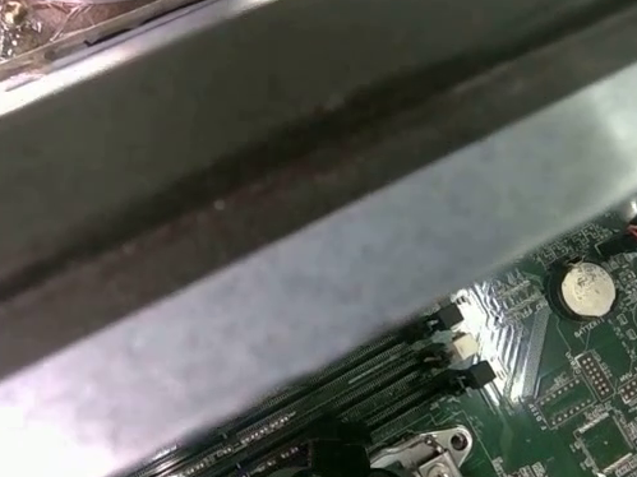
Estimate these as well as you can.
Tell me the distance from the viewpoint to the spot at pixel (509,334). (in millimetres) The camera is 181 millimetres from the spot at pixel (509,334).
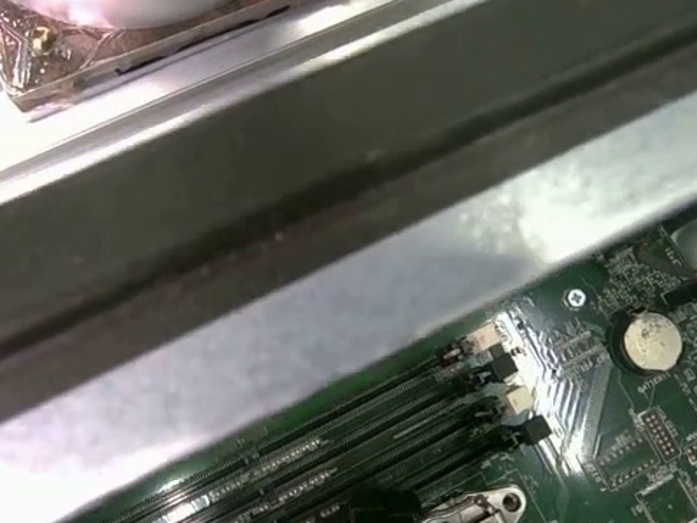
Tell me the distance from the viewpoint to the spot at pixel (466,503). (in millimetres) The camera is 172 millimetres from the spot at pixel (466,503).
